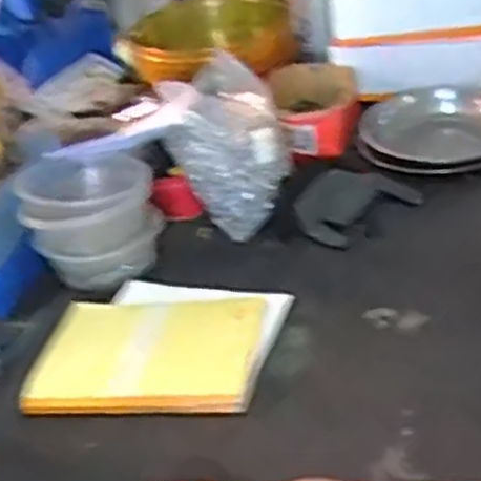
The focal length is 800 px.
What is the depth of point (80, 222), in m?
0.828
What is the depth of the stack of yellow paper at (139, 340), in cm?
78.7
